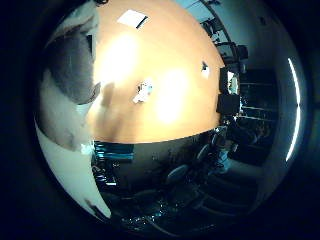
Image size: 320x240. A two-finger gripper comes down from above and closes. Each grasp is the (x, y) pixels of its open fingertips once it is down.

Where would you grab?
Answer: [[137, 88], [149, 95]]

